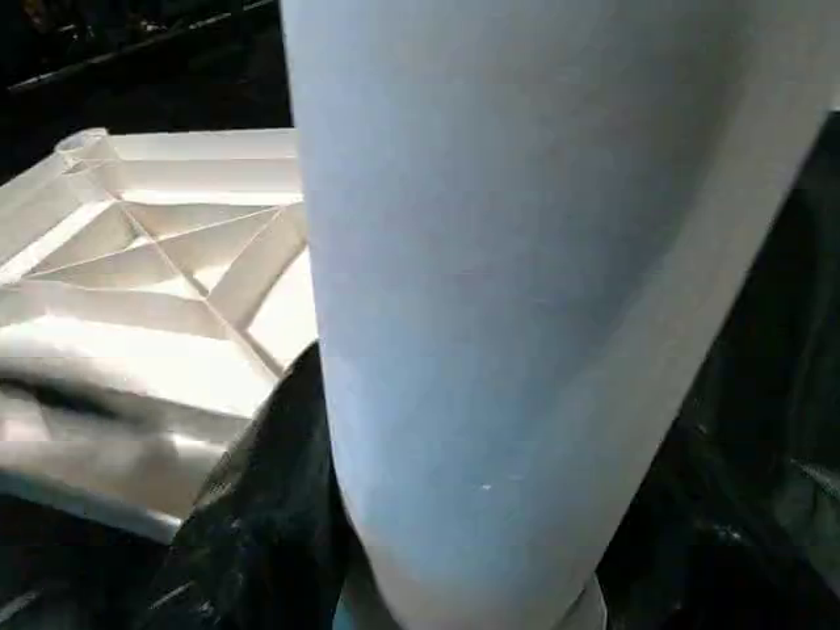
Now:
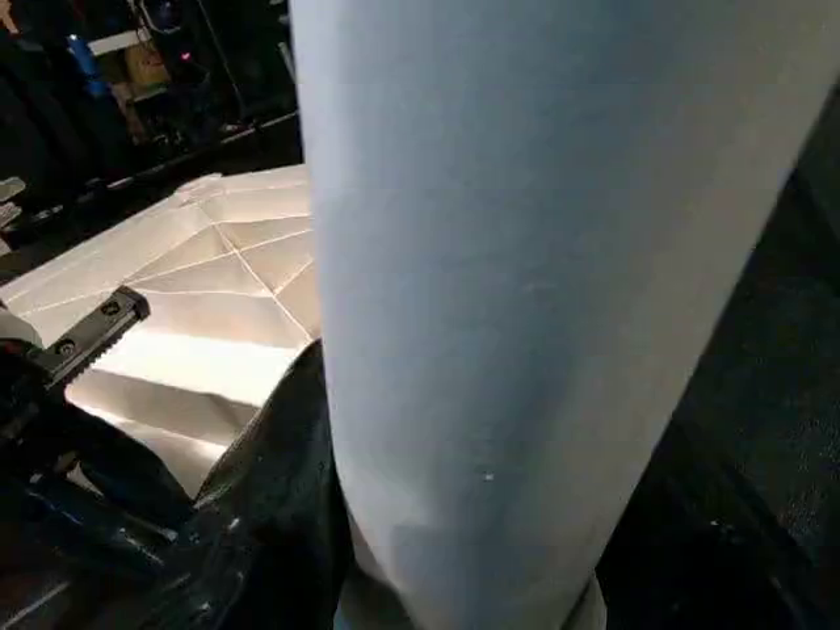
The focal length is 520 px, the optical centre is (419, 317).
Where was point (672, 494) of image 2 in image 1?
on the gripper
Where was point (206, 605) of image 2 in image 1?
on the gripper
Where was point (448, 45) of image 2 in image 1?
out of view
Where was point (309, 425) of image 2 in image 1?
on the gripper
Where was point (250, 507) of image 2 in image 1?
on the gripper
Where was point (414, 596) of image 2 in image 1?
out of view
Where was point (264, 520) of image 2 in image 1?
on the gripper
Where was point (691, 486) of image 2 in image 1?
on the gripper
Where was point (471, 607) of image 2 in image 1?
out of view
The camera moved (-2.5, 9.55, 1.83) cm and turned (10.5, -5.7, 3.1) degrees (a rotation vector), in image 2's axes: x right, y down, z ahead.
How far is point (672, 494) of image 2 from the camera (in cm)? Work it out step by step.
In image 1: it moves with the camera, so can't triangulate
Depth ≈ 6.6 cm
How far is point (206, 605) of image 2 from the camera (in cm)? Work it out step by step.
In image 1: it moves with the camera, so can't triangulate
Depth ≈ 5.4 cm
